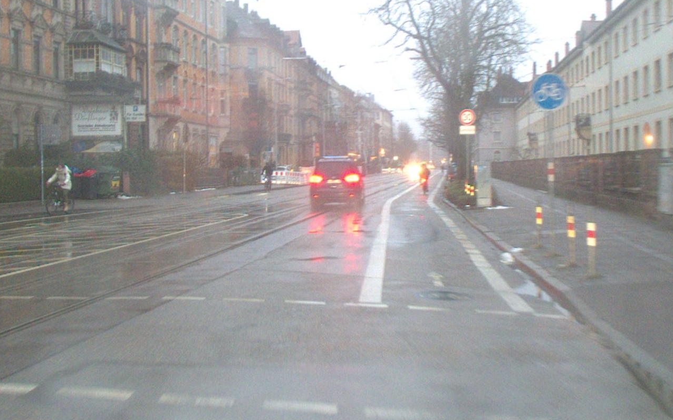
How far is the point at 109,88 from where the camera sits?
4902 centimetres

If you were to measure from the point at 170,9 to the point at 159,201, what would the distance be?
27696mm

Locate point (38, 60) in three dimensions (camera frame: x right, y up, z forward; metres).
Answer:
(-15.82, 7.55, 45.30)

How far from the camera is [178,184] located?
158ft

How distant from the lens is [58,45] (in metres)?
47.2

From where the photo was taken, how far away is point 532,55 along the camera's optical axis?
1407cm

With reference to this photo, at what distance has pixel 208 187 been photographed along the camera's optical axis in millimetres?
53418

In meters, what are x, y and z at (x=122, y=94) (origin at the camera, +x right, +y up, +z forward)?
(-12.73, 6.57, 50.83)

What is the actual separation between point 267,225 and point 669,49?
36.0 metres

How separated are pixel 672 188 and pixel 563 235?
4280 mm

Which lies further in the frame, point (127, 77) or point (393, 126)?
point (127, 77)

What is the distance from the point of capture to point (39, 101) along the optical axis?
1760 inches

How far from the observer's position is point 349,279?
11.7 metres

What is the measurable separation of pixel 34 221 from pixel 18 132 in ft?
39.7

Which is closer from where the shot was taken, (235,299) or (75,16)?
(235,299)

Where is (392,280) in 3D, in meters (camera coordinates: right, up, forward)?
(0.76, -0.92, 11.61)

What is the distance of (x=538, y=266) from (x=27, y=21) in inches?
1408

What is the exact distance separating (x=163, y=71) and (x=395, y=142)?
34593 millimetres

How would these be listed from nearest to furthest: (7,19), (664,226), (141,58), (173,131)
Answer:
(664,226) → (7,19) → (141,58) → (173,131)

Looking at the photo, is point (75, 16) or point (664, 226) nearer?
point (664, 226)

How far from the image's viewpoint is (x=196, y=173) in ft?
167

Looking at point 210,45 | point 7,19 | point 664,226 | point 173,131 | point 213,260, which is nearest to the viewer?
point 213,260

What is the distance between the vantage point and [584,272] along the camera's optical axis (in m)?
11.6
